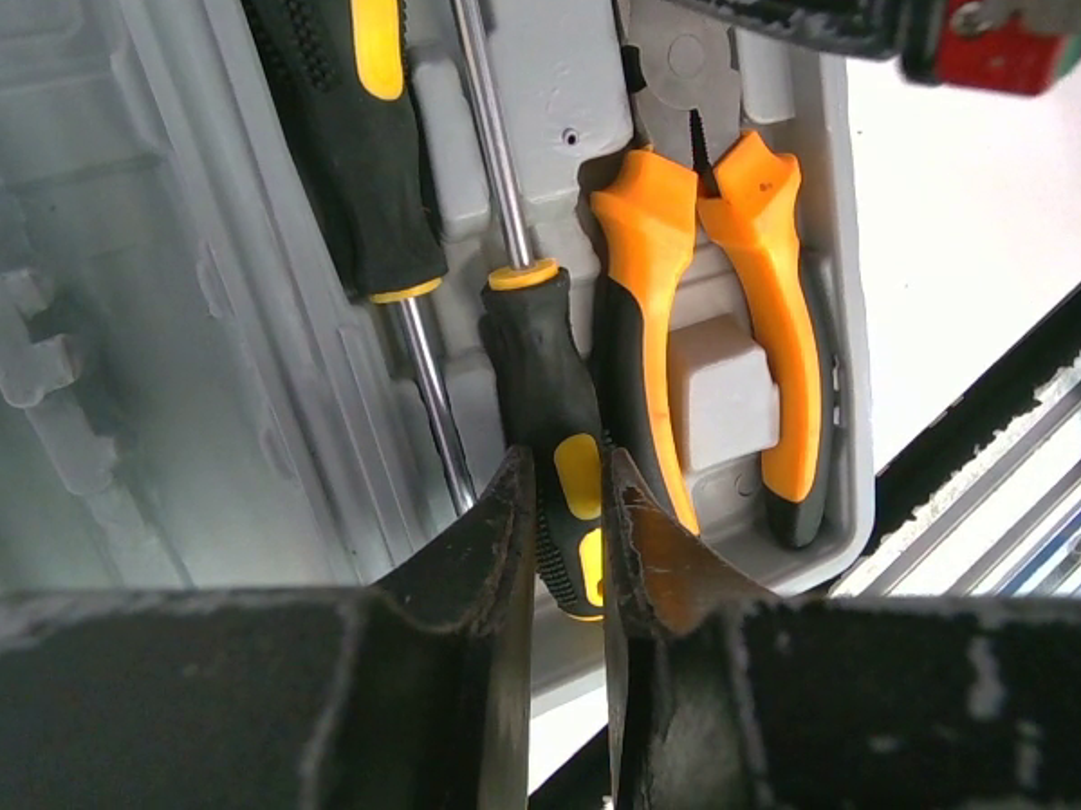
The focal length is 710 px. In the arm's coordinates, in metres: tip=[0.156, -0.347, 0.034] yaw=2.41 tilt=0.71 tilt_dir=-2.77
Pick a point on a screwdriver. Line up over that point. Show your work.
Screwdriver: pixel (547, 399)
Going straight down, the gripper lands at: (568, 465)
Error right in the image ~ -0.007 m
Error up in the image ~ 0.017 m
Image right, in the arm's axes = (cos(yaw), sin(yaw)) = (cos(2.41), sin(2.41)) = (-0.744, 0.668)
Image up, in the arm's axes = (-sin(yaw), cos(yaw)) = (-0.668, -0.744)
Move = error right * image right + error up * image up = -0.007 * (-0.744, 0.668) + 0.017 * (-0.668, -0.744) = (-0.006, -0.017) m
New position = tip + move = (0.156, -0.347) + (-0.006, -0.017) = (0.150, -0.364) m
Length of the move = sqrt((-0.006)**2 + (-0.017)**2) = 0.018 m
Lined up before moving (within 0.02 m)? 0.018 < 0.02, so yes
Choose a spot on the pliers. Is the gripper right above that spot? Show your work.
Pliers: pixel (675, 51)
Going straight down, the gripper lands at: (568, 465)
Error right in the image ~ 0.024 m
Error up in the image ~ 0.084 m
Image right, in the arm's axes = (cos(yaw), sin(yaw)) = (cos(2.41), sin(2.41)) = (-0.744, 0.668)
Image up, in the arm's axes = (-sin(yaw), cos(yaw)) = (-0.668, -0.744)
Move = error right * image right + error up * image up = 0.024 * (-0.744, 0.668) + 0.084 * (-0.668, -0.744) = (-0.074, -0.046) m
New position = tip + move = (0.156, -0.347) + (-0.074, -0.046) = (0.082, -0.393) m
Length of the move = sqrt((-0.074)**2 + (-0.046)**2) = 0.087 m
Lined up (within 0.02 m)? 0.087 >= 0.02, so no
